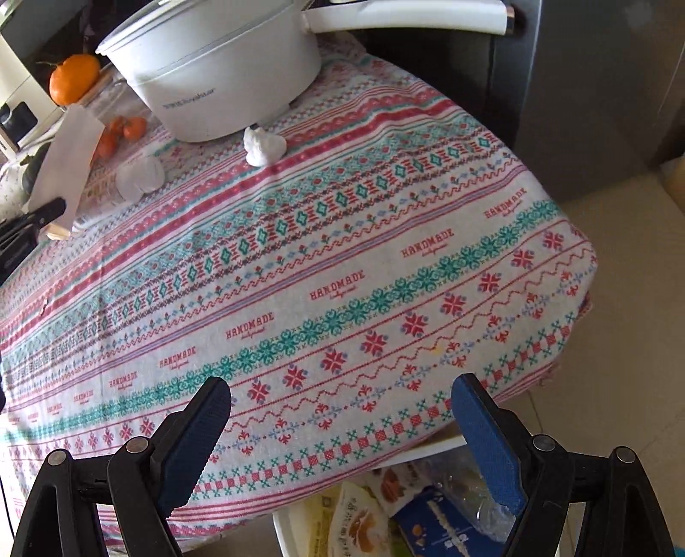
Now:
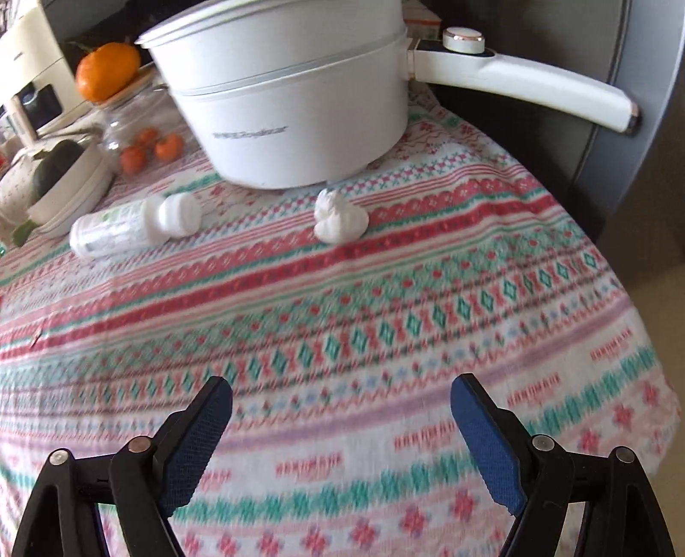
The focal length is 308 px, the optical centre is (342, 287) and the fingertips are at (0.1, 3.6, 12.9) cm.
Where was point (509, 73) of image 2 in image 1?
[388, 8]
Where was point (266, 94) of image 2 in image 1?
[197, 67]
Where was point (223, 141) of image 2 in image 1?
[172, 110]
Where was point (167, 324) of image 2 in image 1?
[146, 254]
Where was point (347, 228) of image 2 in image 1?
[267, 151]
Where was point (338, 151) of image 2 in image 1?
[260, 98]
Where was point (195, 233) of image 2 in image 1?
[161, 186]
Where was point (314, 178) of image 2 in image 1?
[245, 123]
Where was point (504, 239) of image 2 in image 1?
[396, 136]
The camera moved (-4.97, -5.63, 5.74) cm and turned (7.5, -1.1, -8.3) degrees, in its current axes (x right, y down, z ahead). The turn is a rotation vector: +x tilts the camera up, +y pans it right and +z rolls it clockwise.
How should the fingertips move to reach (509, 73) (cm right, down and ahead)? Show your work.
Match in image 1: (388, 8)
Lens distortion: too large to triangulate
Depth by eye ≈ 17.1 cm
Right of the camera ≈ 13.1 cm
Down from the camera ≈ -16.7 cm
Offset = (right, down, depth) - fingertips = (13.1, -16.7, 17.1) - (0.1, 3.6, 12.9) = (13.0, -20.3, 4.2) cm
Is that point where the fingertips would close? no
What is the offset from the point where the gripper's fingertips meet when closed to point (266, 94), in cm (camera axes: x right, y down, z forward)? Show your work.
Match in image 1: (197, 67)
Lens distortion: too large to triangulate
Depth by eye ≈ 17.3 cm
Right of the camera ≈ -5.1 cm
Down from the camera ≈ -13.0 cm
Offset = (right, down, depth) - fingertips = (-5.1, -13.0, 17.3) - (0.1, 3.6, 12.9) = (-5.2, -16.6, 4.4) cm
Is that point where the fingertips would close? no
